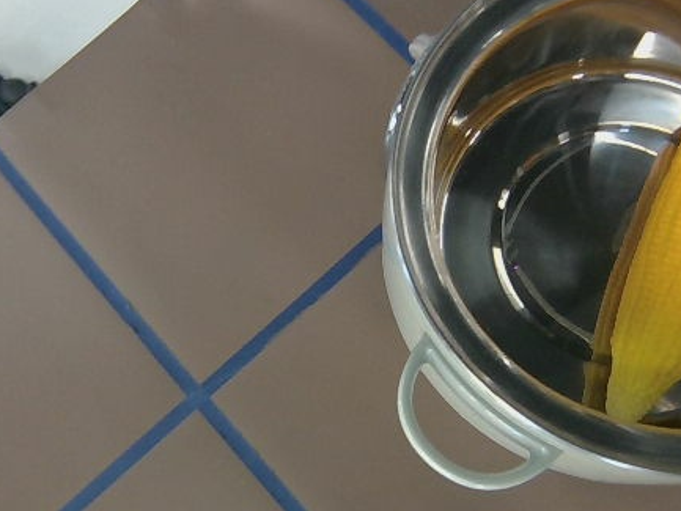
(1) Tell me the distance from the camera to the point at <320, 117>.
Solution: 460mm.
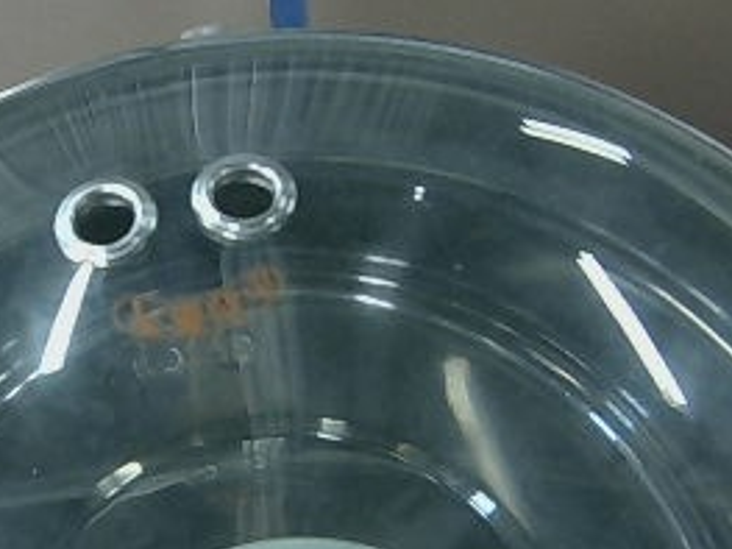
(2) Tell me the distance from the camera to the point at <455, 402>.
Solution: 219mm.
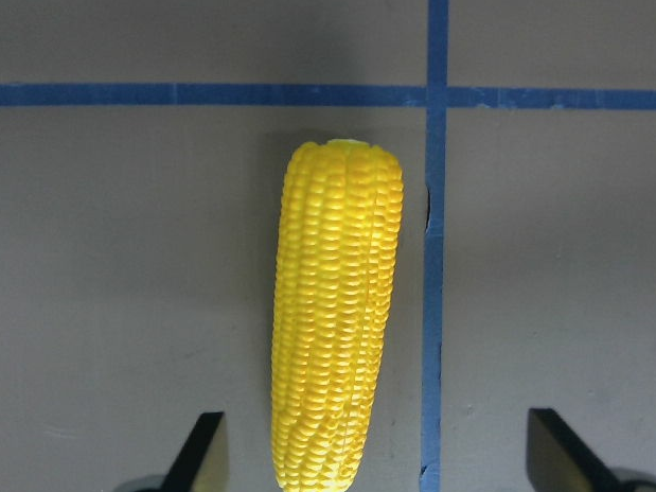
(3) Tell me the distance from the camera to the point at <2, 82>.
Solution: 217mm.
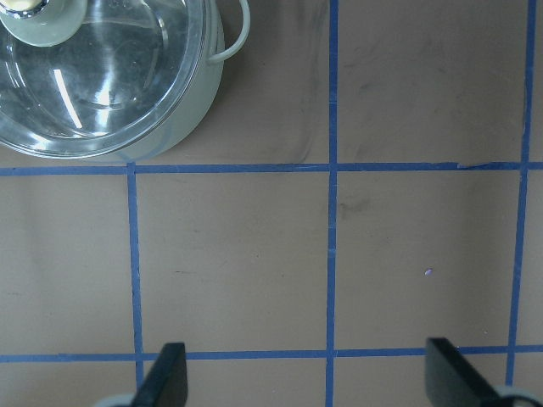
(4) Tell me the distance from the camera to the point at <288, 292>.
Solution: 493mm.
